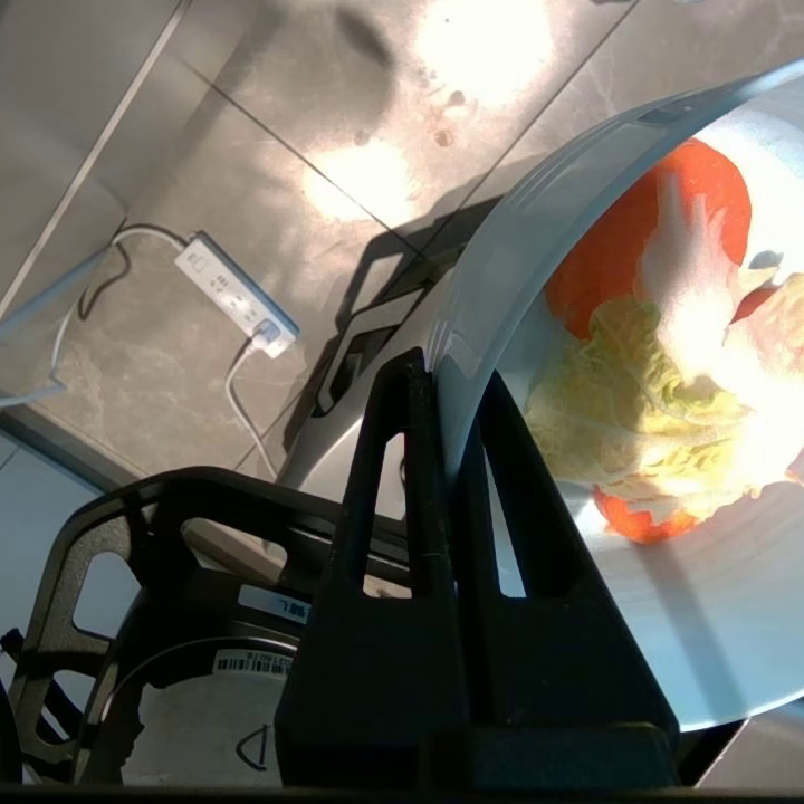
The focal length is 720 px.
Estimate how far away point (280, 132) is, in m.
0.989
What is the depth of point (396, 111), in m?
0.968
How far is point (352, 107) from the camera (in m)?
0.969
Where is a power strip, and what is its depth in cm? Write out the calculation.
Pixel: (211, 269)
Edge pixels: (187, 246), (289, 347)
Span in pixels = √((289 − 187)² + (347 − 246)²) = 144 px
Actual span ≈ 20.9 cm
Depth = focal length × actual span ÷ span in pixels = 720 × 20.9 ÷ 144 = 104.5 cm
